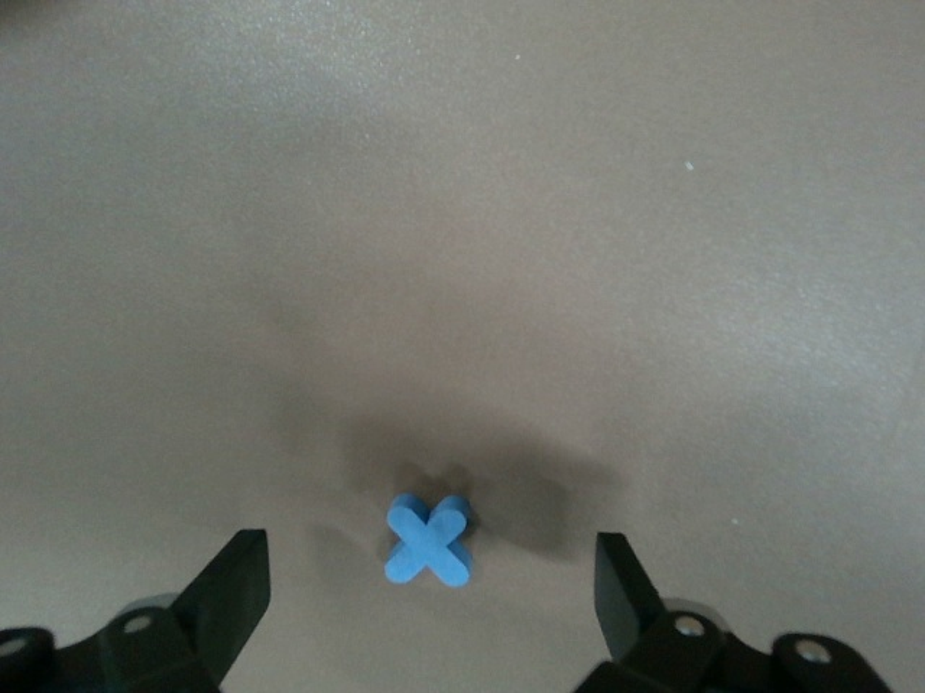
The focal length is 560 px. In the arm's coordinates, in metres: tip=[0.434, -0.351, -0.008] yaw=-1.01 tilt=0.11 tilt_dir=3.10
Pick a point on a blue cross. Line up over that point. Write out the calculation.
Blue cross: pixel (427, 539)
Going straight down, the gripper lands at: (431, 564)
Gap right in the image ≈ -0.001 m
Gap up in the image ≈ 0.012 m
Image right, in the arm's axes = (cos(yaw), sin(yaw)) = (cos(-1.01), sin(-1.01)) = (0.532, -0.847)
Image up, in the arm's axes = (-sin(yaw), cos(yaw)) = (0.847, 0.532)
Move = gap right × image right + gap up × image up = -0.001 × (0.532, -0.847) + 0.012 × (0.847, 0.532) = (0.010, 0.007) m
New position = tip + move = (0.434, -0.351) + (0.010, 0.007) = (0.444, -0.344) m
Length of the move = √(0.010² + 0.007²) = 0.012 m
Lined up to begin with (within 0.02 m)? 0.012 < 0.02, so yes
